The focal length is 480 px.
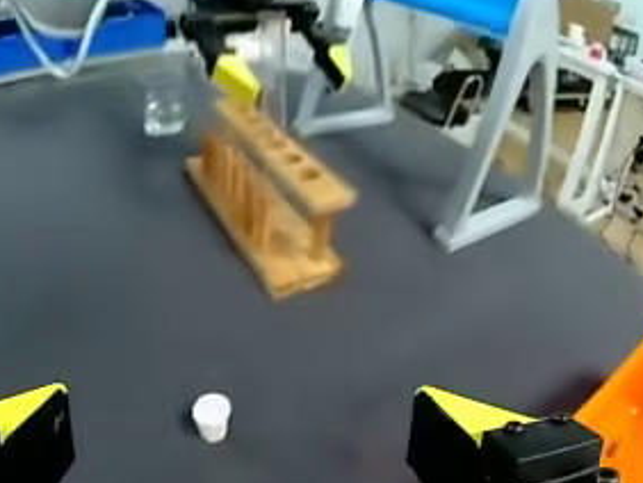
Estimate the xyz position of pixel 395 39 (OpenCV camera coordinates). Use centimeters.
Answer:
(53.5, -134.6, 303.4)

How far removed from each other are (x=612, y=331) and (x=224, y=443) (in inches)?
13.80

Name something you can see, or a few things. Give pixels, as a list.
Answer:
- clear glass vessel (169, 103)

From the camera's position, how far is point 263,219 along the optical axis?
400 millimetres

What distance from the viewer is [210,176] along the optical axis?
50.5 cm

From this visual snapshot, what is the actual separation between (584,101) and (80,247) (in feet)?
13.607

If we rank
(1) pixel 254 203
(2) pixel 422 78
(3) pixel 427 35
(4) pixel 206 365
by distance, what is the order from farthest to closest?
(3) pixel 427 35
(2) pixel 422 78
(1) pixel 254 203
(4) pixel 206 365

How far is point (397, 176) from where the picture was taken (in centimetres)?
58.2

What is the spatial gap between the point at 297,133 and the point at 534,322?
41.1cm

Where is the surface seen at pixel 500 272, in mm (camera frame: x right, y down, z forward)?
(174, 30, 444)

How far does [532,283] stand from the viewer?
0.434 meters

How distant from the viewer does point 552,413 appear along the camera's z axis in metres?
0.313

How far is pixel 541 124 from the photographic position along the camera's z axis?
0.458 metres

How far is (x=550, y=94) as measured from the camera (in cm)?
43.5

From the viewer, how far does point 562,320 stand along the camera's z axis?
395mm

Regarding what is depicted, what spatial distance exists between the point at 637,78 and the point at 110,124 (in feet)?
5.837

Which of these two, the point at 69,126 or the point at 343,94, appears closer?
the point at 69,126

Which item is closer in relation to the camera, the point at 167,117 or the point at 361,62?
the point at 167,117
